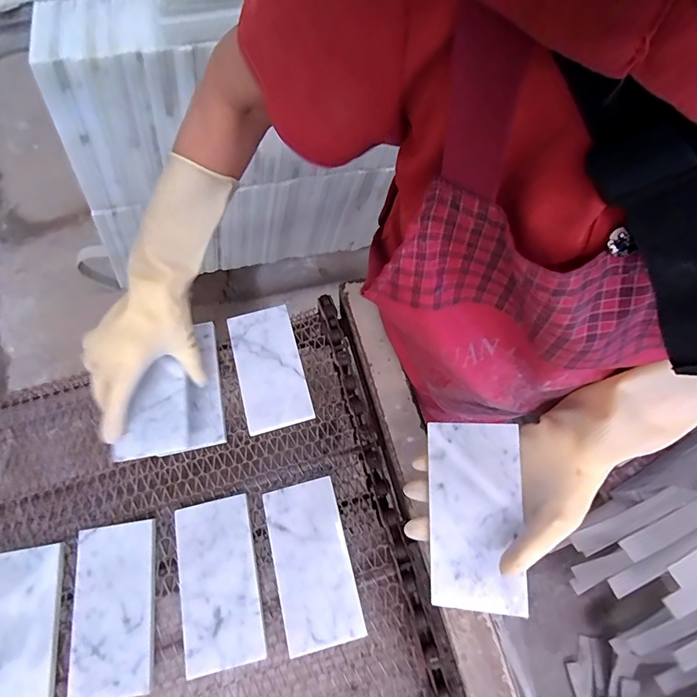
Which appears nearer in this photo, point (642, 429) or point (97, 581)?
point (642, 429)

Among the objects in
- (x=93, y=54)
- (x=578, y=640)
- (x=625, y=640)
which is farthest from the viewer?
(x=578, y=640)

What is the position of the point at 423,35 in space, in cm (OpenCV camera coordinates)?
(3.4, -14.1, 18.4)

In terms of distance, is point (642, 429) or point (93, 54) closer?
point (642, 429)

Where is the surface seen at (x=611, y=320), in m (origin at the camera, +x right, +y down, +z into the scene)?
(0.144, -0.015, 0.225)

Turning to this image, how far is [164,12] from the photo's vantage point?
64.9 cm

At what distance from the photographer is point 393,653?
420 mm

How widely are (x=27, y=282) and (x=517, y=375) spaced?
1.852 m

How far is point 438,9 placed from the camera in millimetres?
173

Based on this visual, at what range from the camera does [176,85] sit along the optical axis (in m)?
0.723

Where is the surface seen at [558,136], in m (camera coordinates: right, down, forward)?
(0.092, -0.093, 0.179)

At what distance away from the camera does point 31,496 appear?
0.482 m

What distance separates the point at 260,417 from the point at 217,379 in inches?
3.09

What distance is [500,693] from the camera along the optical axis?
39.4 centimetres

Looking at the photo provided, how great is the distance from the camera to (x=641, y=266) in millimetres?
208

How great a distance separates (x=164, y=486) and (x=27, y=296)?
4.947 ft

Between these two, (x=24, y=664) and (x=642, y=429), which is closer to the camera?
(x=642, y=429)

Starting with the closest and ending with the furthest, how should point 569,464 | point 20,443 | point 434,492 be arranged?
1. point 569,464
2. point 434,492
3. point 20,443

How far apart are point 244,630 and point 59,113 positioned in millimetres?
887

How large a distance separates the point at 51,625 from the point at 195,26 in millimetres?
850

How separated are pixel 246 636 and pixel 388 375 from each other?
31.0cm

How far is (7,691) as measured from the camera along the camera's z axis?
1.311ft

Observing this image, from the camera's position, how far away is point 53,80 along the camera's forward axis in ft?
2.304
